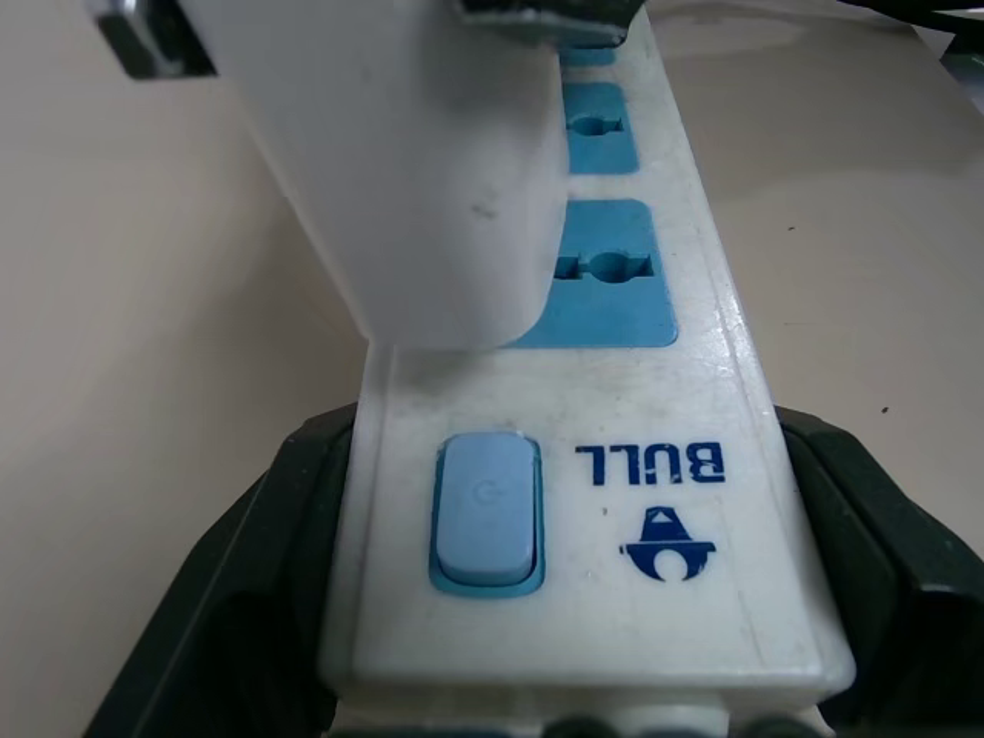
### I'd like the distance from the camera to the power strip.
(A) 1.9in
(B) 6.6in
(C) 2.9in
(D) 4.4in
C

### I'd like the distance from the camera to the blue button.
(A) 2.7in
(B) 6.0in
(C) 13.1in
A

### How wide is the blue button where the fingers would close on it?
0.4in

